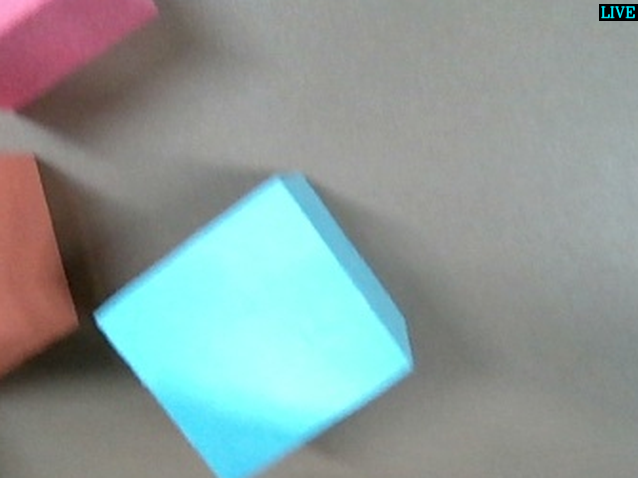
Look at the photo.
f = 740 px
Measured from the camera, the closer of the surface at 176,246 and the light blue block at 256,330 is the light blue block at 256,330.
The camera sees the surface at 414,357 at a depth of 9.7 inches.
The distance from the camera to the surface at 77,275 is 9.9 inches.
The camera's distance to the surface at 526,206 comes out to 9.4 inches.
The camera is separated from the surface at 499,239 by 9.4 inches.
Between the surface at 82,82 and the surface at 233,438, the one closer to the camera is the surface at 233,438.
